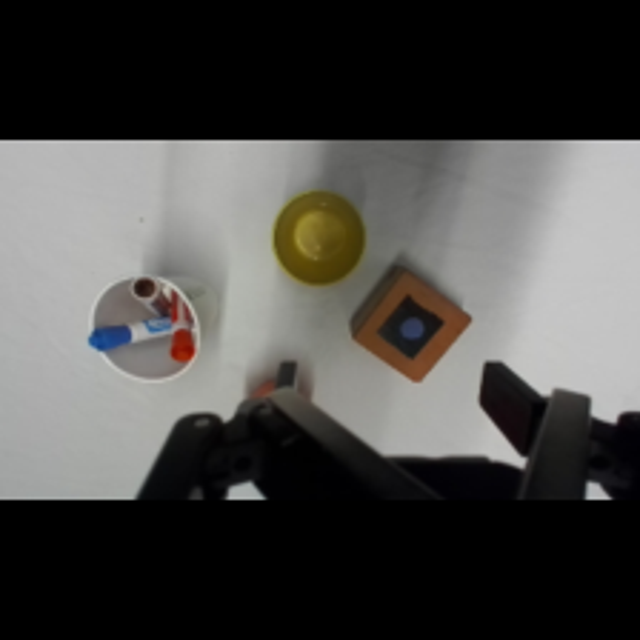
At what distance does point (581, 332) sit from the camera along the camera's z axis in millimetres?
398

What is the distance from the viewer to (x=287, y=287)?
38.8cm

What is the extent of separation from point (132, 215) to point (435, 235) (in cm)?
32.6

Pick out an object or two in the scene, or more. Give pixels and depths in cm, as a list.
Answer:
- yellow cup (318, 238): 37.2 cm
- white cup (121, 307): 31.2 cm
- block (410, 324): 35.6 cm

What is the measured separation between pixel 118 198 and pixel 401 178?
29.8 centimetres

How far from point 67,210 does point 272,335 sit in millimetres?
256

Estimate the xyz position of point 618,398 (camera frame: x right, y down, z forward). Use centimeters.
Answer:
(36.1, 9.0, 41.9)

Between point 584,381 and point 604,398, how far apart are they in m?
0.04

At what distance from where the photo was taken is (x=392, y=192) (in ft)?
1.19

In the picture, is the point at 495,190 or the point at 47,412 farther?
the point at 47,412

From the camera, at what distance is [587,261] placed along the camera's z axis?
14.89 inches

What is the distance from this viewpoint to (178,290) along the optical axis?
282 millimetres

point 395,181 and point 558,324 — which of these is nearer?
point 395,181

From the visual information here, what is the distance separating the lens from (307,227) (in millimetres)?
369

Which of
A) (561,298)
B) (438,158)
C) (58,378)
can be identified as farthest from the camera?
(58,378)

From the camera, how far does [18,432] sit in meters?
0.44

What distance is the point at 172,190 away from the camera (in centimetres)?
36.3

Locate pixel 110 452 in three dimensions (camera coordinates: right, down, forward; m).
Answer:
(-0.271, 0.165, 0.443)
